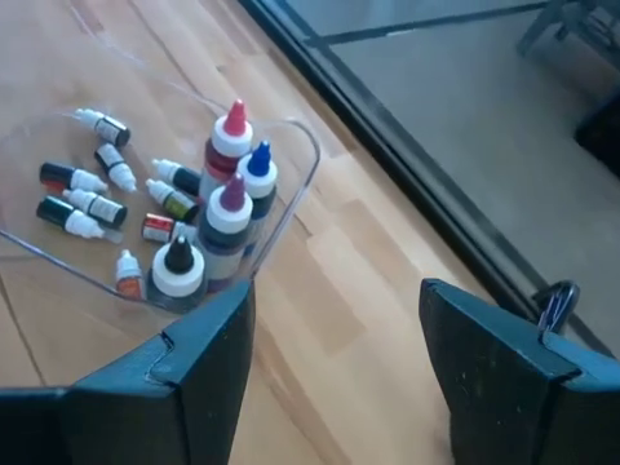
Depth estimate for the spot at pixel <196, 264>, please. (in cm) 23.1
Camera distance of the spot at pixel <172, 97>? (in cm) 42.4
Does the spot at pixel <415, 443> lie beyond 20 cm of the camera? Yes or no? Yes.
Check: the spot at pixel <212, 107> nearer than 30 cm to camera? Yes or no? No.
